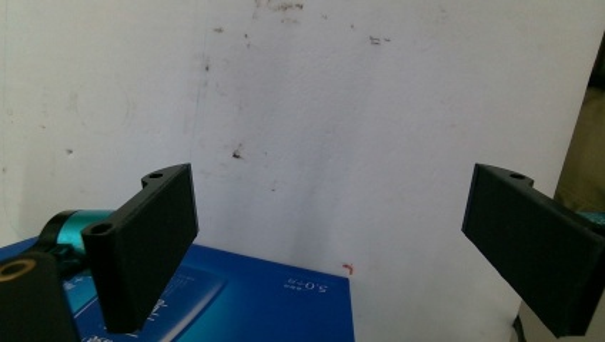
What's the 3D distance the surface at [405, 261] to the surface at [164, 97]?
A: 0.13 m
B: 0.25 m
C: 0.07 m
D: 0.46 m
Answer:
B
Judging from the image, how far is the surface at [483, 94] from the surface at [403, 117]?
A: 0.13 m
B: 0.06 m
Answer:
B
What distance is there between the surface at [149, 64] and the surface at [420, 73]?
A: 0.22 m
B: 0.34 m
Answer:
A
